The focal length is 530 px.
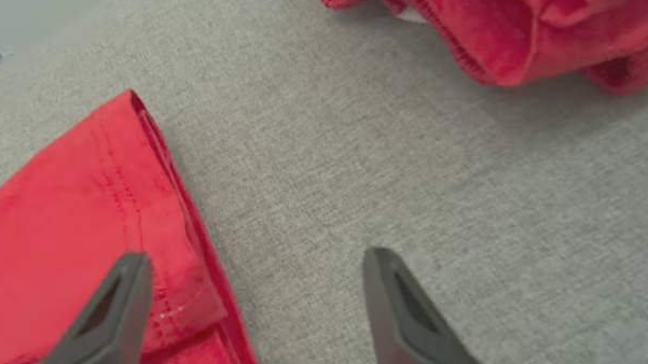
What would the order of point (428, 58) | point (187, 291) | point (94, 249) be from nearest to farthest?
point (187, 291)
point (94, 249)
point (428, 58)

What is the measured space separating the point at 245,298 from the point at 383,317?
0.216ft

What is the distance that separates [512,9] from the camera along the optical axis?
0.142 m

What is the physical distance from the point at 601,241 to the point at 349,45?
11.1 centimetres

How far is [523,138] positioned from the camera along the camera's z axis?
161 millimetres

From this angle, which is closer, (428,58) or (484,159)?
(484,159)

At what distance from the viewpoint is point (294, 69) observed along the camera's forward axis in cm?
20.7

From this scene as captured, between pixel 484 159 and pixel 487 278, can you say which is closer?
pixel 487 278

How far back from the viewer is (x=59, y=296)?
0.141 metres

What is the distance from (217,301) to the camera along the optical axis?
0.133 metres

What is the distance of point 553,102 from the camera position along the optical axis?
166mm

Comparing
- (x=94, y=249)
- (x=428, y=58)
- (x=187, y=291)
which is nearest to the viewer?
(x=187, y=291)

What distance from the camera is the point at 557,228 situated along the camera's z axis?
14.2 cm

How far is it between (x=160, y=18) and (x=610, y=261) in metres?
0.230

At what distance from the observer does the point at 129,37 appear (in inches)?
10.63

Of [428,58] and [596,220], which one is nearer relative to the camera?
[596,220]

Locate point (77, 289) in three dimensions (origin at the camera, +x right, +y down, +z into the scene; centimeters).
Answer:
(-7.0, 3.0, 14.0)

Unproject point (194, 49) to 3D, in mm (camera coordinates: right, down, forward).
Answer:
(-59, -60, 238)

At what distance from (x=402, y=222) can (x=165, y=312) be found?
0.228ft

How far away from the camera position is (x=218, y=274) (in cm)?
14.9

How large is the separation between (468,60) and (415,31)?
0.038 metres

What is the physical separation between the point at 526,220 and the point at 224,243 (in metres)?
0.084

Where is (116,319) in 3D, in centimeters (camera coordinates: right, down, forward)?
(-3.4, 2.2, 8.1)
